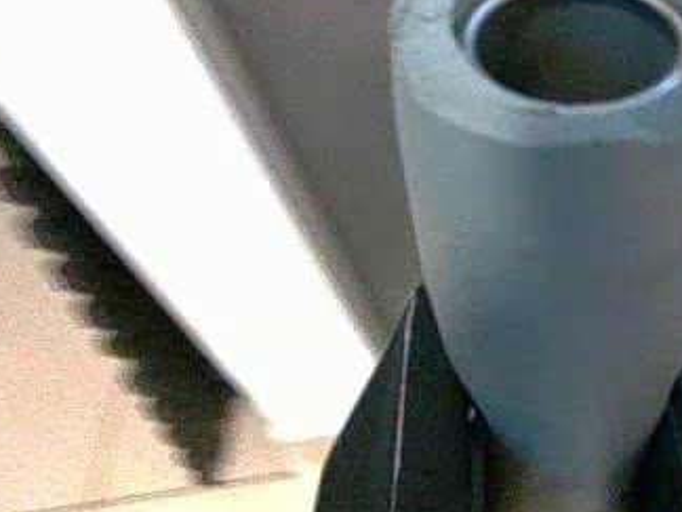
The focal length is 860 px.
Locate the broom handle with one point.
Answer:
(584, 203)

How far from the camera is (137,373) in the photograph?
3.042 ft

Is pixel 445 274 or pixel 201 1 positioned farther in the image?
pixel 201 1

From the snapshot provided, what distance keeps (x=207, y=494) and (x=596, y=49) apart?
101.2 cm

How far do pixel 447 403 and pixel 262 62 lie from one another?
0.55 meters

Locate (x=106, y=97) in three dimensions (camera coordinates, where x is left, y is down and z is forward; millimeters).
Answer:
(154, -106, 587)

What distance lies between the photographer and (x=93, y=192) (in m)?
0.65

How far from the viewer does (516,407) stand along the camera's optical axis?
0.229ft

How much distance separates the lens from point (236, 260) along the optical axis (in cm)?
71.9

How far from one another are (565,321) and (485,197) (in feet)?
0.04

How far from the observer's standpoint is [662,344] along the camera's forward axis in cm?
6.3

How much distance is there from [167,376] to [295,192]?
1.164 feet

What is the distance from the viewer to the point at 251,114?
0.64 meters

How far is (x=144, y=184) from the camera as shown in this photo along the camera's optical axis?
647mm

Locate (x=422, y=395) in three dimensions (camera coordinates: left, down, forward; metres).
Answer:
(-0.007, 0.012, 0.078)

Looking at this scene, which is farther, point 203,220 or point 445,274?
point 203,220

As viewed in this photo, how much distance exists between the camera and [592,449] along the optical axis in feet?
0.24
